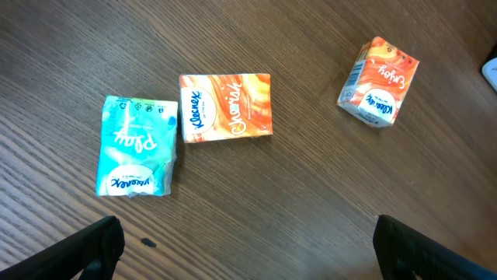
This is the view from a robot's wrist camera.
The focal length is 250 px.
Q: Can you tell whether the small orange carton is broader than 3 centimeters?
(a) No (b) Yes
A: b
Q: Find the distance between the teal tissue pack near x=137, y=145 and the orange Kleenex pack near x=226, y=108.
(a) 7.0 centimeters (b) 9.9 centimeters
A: a
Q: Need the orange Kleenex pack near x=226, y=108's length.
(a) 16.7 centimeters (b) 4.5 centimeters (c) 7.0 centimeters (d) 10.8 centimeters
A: c
